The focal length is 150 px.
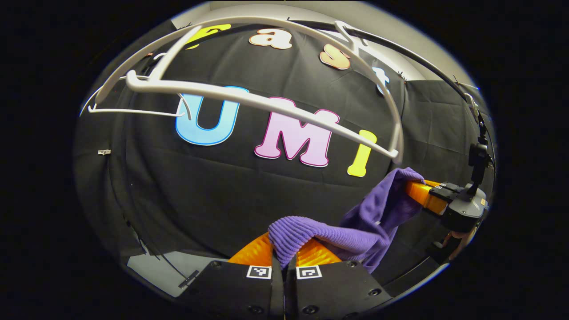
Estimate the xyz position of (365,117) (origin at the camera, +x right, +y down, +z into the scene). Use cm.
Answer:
(44.5, -28.2, 64.9)

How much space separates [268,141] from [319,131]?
0.209 m

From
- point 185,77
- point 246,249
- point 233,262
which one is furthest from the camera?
point 185,77

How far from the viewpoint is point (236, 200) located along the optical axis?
523 mm

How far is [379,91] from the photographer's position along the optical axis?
2.051 feet

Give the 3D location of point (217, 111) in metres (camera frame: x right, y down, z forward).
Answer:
(-0.267, -0.233, 0.487)

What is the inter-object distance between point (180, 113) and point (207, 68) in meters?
0.275

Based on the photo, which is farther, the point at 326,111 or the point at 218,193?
the point at 326,111

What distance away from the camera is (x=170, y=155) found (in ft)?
1.499

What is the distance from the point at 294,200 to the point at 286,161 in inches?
7.21

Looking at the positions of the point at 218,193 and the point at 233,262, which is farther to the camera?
the point at 218,193

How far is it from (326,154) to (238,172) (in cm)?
35.3

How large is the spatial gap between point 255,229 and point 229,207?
164 mm

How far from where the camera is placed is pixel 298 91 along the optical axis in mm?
570

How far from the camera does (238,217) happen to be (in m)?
0.534

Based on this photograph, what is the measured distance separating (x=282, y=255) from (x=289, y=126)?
0.509 metres

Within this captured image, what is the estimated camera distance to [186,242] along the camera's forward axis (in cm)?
52.6

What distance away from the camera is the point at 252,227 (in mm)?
550

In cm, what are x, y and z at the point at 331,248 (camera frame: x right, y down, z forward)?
(4.5, 9.2, 10.7)

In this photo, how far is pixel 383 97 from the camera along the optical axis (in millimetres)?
637

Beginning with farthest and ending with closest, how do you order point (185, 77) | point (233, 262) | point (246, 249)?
1. point (185, 77)
2. point (246, 249)
3. point (233, 262)

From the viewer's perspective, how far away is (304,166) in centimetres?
54.7
